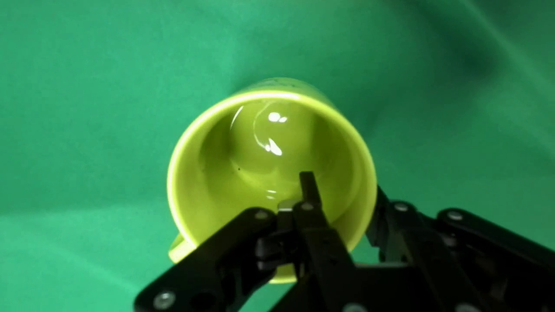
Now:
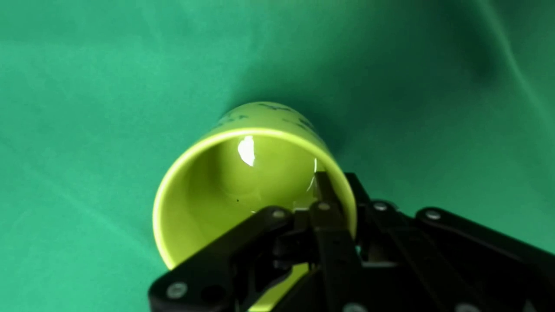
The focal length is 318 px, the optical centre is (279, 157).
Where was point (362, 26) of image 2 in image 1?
[444, 151]
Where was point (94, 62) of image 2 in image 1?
hidden
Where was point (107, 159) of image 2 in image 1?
hidden
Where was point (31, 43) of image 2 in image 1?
[145, 204]
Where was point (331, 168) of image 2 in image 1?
moved
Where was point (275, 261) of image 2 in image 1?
on the gripper
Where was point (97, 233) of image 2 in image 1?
out of view
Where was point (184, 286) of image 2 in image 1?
on the gripper
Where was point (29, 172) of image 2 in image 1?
hidden
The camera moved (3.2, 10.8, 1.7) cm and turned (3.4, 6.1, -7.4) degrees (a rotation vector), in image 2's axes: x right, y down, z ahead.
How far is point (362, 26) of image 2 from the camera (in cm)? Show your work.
Same point in image 1: (444, 151)
Lens distortion: small
With the camera's turn undone = (444, 151) rotated by (-3.4, -6.1, 7.4) degrees = (402, 188)
Disparity in y = 188 - 26 = 162 px
Pixels from centre = 188 - 157 = 31 px
Depth = (focal length · move down - pixels from centre · move ahead) / disparity = (318 · 10.8 - 31 · 1.7) / 162 = (3434.4 - 52.7) / 162 = 3381.7 / 162 = 20.9 cm
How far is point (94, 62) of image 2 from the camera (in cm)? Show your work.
Same point in image 1: hidden, so can't triangulate
Depth ≈ 21.1 cm
